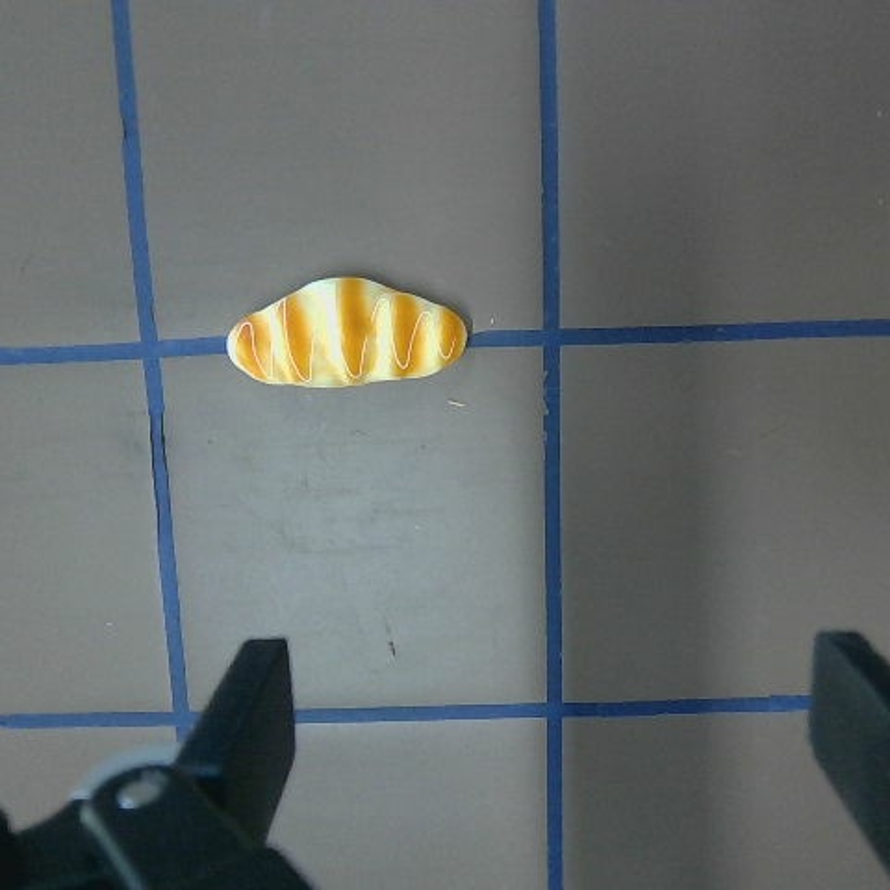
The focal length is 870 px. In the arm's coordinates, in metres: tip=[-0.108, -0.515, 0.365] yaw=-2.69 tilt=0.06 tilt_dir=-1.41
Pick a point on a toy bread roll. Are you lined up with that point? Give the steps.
Toy bread roll: pixel (347, 334)
Spot straight below the gripper: (513, 414)
Error right in the image ≈ -0.092 m
Error up in the image ≈ 0.050 m
Image right, in the arm's axes = (cos(yaw), sin(yaw)) = (cos(-2.69), sin(-2.69)) = (-0.900, -0.436)
Image up, in the arm's axes = (-sin(yaw), cos(yaw)) = (0.436, -0.900)
Move = error right · image right + error up · image up = -0.092 · (-0.900, -0.436) + 0.050 · (0.436, -0.900) = (0.105, -0.005) m
Target = tip + move = (-0.108, -0.515) + (0.105, -0.005) = (-0.003, -0.520) m
Distance to move = √(0.105² + (-0.005)²) = 0.105 m
Lined up (within 0.02 m)? 0.105 ≥ 0.02, so no
